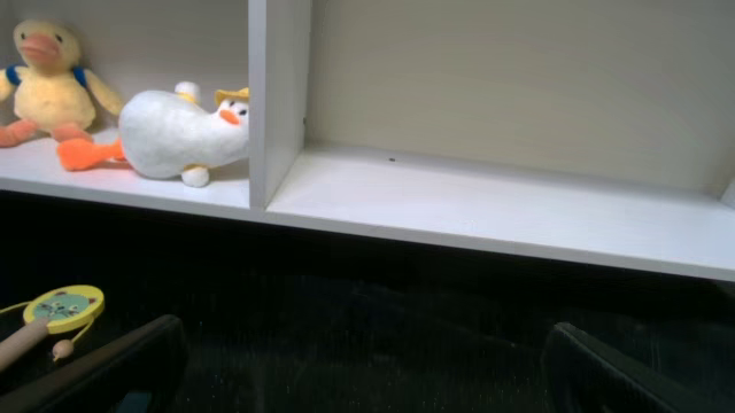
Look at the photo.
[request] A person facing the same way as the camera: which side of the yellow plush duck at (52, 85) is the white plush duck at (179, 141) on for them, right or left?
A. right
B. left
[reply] A
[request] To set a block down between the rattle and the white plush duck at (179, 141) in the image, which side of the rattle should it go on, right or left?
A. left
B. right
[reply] B
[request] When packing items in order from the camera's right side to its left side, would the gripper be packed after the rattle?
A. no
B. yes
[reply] A
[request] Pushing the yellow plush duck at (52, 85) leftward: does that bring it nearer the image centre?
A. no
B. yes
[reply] A
